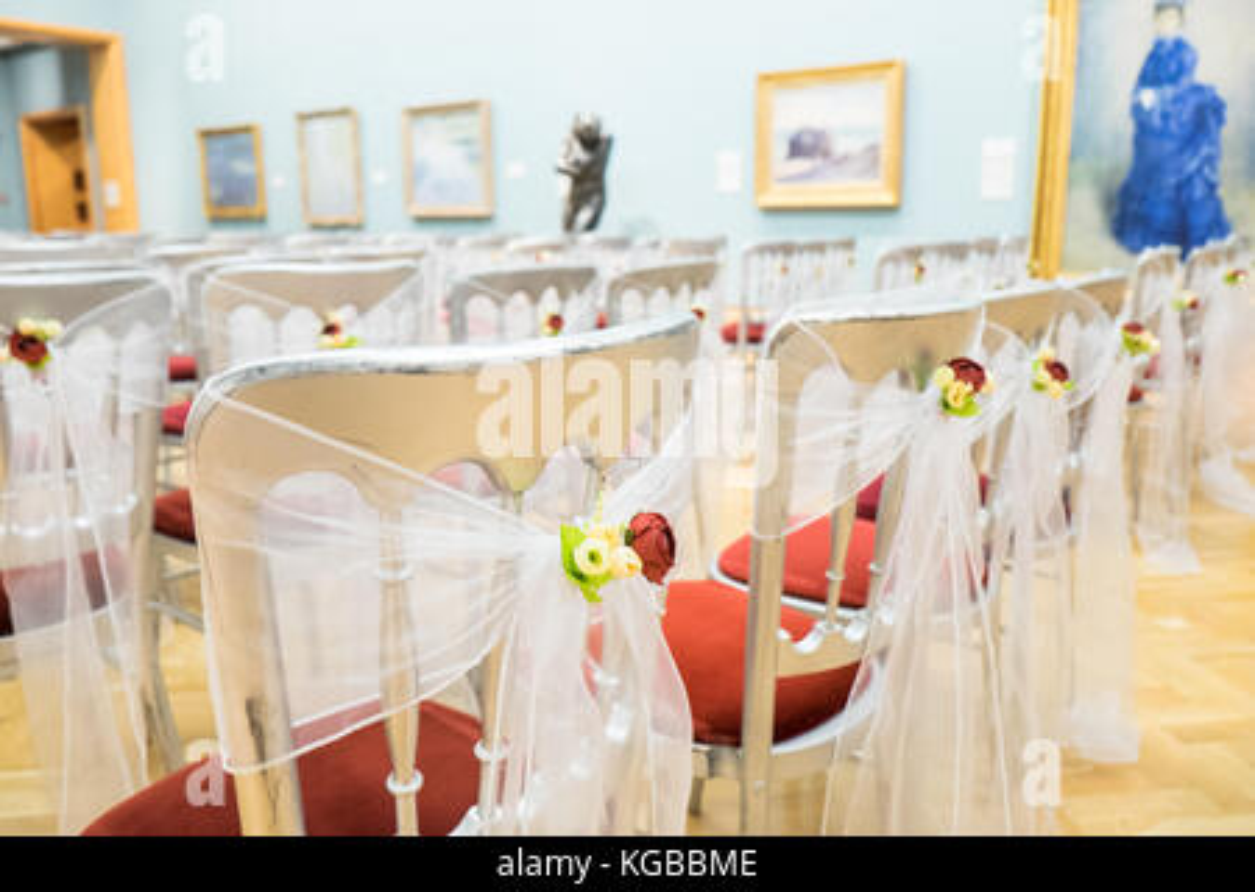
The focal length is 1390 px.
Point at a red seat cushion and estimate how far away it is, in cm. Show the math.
Pixel: (327, 787)
Edges: (85, 832), (478, 765)
Span in the image = sqrt((478 - 85)**2 + (832 - 765)**2) = 399 px
Physical span ~ 39.4 cm
Distance from the camera = focal length * physical span / span in the image = 1390 * 39.4 / 399 = 137.3 cm
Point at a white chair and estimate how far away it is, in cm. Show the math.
Pixel: (414, 600)
Edges: (375, 829), (453, 349)
Span in the image = sqrt((453 - 375)**2 + (829 - 349)**2) = 486 px
Physical span ~ 39.0 cm
Distance from the camera = focal length * physical span / span in the image = 1390 * 39.0 / 486 = 111.5 cm
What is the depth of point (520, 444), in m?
1.112
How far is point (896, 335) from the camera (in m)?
1.453
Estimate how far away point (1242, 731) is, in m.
2.312
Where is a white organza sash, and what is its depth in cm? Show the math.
Pixel: (916, 597)
Edges: (893, 374), (938, 832)
Span in the image = sqrt((938 - 893)**2 + (832 - 374)**2) = 460 px
Physical span ~ 54.9 cm
Distance from the camera = focal length * physical span / span in the image = 1390 * 54.9 / 460 = 165.9 cm
